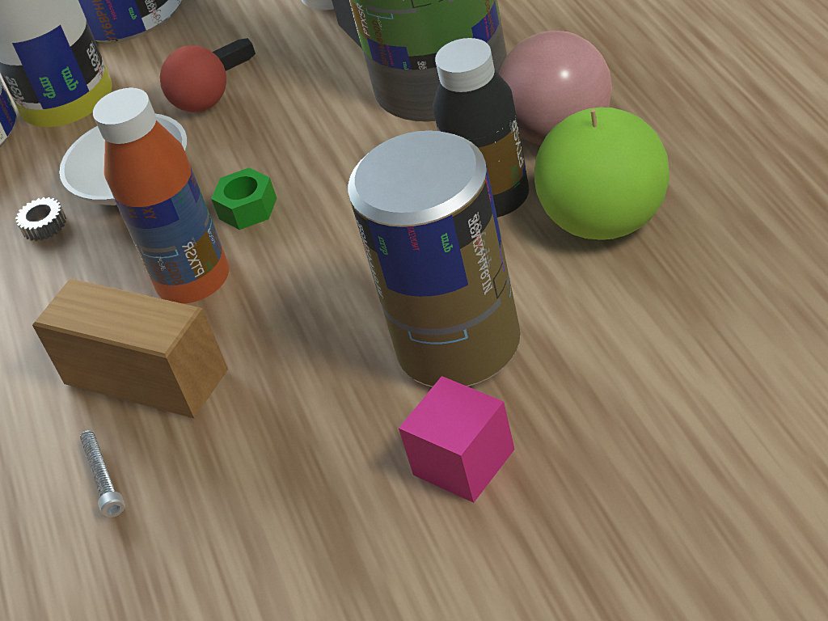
Range to the block at pixel [132, 347]?

~74.8 centimetres

Compute the depth of the bolt at pixel [102, 477] in camera coordinates.

~74.5 centimetres

How far from the camera would you say the ball at pixel [192, 78] is?

~93.4 centimetres

